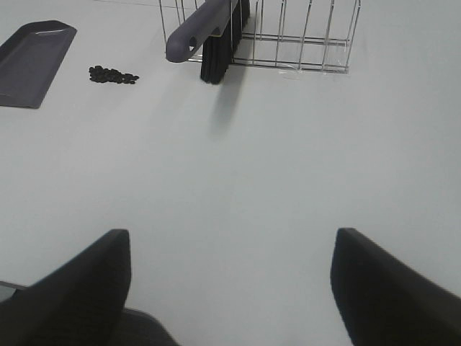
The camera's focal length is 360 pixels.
Is the gripper lined up with the brush handle to within 5cm?
no
how far in front of the tool tip is the brush handle, along the approach
37.1cm
